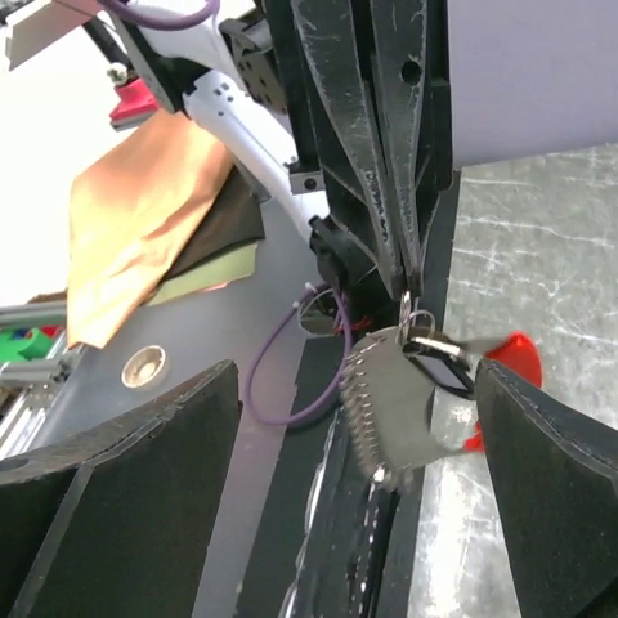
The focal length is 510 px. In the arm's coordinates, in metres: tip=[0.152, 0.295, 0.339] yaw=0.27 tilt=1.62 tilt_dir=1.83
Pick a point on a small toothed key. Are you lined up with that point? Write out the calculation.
Small toothed key: pixel (384, 415)
Spot straight below the gripper: (497, 613)
Offset right in the image ≈ -0.011 m
Offset up in the image ≈ 0.022 m
Image right, in the arm's axes = (cos(yaw), sin(yaw)) = (cos(0.27), sin(0.27)) = (0.964, 0.267)
Image up, in the arm's axes = (-sin(yaw), cos(yaw)) = (-0.267, 0.964)
Move = offset right × image right + offset up × image up = -0.011 × (0.964, 0.267) + 0.022 × (-0.267, 0.964) = (-0.016, 0.018) m
New position = tip + move = (0.152, 0.295) + (-0.016, 0.018) = (0.136, 0.313) m
Distance to move = √((-0.016)² + 0.018²) = 0.024 m
Lined up (within 0.02 m)? 0.024 ≥ 0.02, so no
